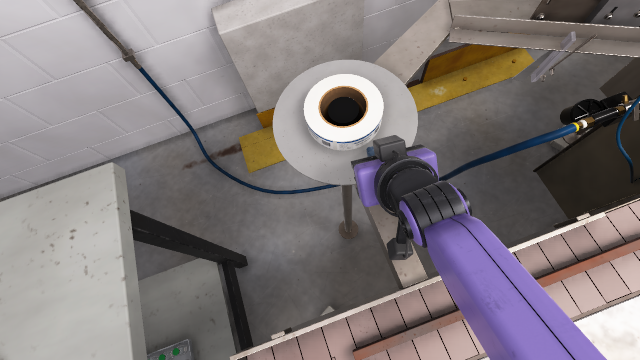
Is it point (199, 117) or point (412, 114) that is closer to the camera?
point (412, 114)

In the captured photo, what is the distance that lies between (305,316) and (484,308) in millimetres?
1220

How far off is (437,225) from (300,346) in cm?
30.5

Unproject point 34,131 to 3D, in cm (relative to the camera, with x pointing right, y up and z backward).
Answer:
(-123.0, 20.9, -132.4)

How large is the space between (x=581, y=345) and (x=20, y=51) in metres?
1.511

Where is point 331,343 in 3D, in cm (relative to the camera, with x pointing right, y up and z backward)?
(1.6, -23.2, -43.5)

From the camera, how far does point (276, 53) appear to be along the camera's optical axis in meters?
1.220

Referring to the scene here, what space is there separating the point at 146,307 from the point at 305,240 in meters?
0.657

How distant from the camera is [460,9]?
602 mm

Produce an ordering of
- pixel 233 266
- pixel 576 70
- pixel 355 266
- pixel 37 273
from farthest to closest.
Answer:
pixel 576 70 → pixel 355 266 → pixel 233 266 → pixel 37 273

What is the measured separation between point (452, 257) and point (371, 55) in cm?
160.2

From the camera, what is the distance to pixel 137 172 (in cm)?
160.9

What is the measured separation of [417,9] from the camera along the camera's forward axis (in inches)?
57.29

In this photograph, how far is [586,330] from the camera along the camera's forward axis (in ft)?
1.352

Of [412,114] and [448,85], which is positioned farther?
[448,85]

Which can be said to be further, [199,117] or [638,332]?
[199,117]

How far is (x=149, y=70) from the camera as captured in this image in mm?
1253

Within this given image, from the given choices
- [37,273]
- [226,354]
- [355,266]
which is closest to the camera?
[37,273]

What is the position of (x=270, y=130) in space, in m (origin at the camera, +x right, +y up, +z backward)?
(-0.260, 0.260, -1.614)

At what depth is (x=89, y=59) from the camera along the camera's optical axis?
1.127 meters

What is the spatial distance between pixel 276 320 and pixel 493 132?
1.332 metres

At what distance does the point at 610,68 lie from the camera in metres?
1.564

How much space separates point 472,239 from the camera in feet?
0.692
